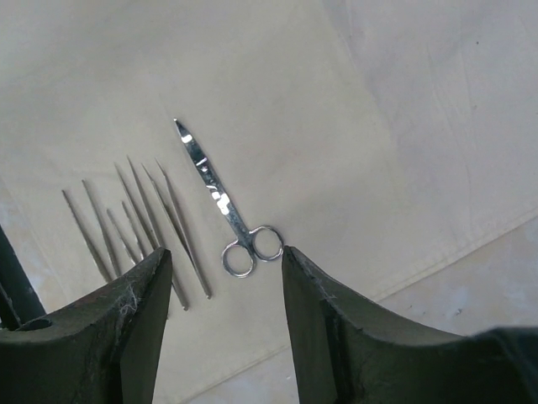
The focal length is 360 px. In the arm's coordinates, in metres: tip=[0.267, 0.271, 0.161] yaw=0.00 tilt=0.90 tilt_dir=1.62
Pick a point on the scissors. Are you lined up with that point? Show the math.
Scissors: pixel (245, 240)
Going straight down, the gripper lands at: (241, 235)
Gap right in the picture ≈ 0.003 m
Gap up in the picture ≈ -0.004 m
Picture right, in the arm's axes = (cos(yaw), sin(yaw)) = (cos(0.00), sin(0.00)) = (1.000, 0.000)
Picture up, in the arm's axes = (-sin(yaw), cos(yaw)) = (0.000, 1.000)
Move = gap right × picture right + gap up × picture up = 0.003 × (1.000, 0.000) + (-0.004) × (0.000, 1.000) = (0.003, -0.004) m
Goal = tip + move = (0.267, 0.271) + (0.003, -0.004) = (0.270, 0.267) m
Distance to move = √(0.003² + (-0.004)²) = 0.005 m
Lined up (within 0.02 m)? 0.005 < 0.02, so yes
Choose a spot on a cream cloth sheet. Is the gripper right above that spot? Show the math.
Cream cloth sheet: pixel (386, 117)
Going straight down, the gripper lands at: (241, 235)
Gap right in the picture ≈ 0.113 m
Gap up in the picture ≈ 0.092 m
Picture right, in the arm's axes = (cos(yaw), sin(yaw)) = (cos(0.00), sin(0.00)) = (1.000, 0.000)
Picture up, in the arm's axes = (-sin(yaw), cos(yaw)) = (0.000, 1.000)
Move = gap right × picture right + gap up × picture up = 0.113 × (1.000, 0.000) + 0.092 × (0.000, 1.000) = (0.113, 0.092) m
Goal = tip + move = (0.267, 0.271) + (0.113, 0.092) = (0.380, 0.363) m
Distance to move = √(0.113² + 0.092²) = 0.146 m
Lined up (within 0.02 m)? 0.146 ≥ 0.02, so no
